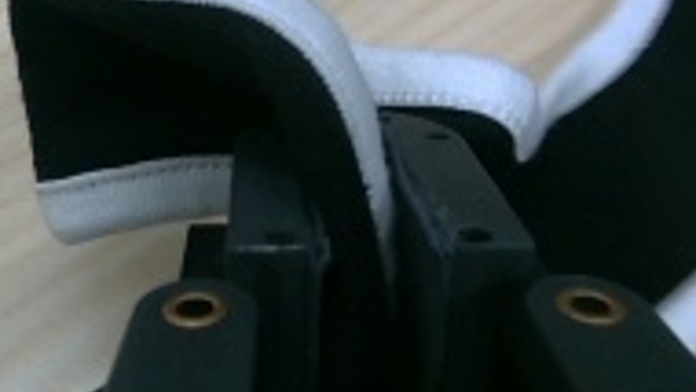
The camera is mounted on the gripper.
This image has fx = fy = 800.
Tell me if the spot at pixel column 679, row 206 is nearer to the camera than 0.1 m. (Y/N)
N
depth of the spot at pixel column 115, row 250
0.163 m
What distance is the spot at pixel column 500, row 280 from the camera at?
0.082 m
